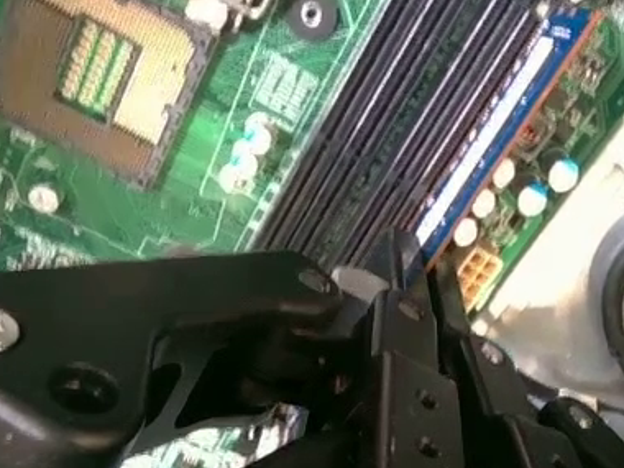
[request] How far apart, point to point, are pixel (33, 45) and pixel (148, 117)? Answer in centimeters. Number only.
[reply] 3
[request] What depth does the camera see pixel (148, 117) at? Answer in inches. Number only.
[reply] 7
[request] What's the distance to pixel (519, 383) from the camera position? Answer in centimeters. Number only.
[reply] 11
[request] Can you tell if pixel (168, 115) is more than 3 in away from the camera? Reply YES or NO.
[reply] YES
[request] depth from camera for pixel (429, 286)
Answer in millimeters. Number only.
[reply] 147
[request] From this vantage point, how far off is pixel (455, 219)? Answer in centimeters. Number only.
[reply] 16
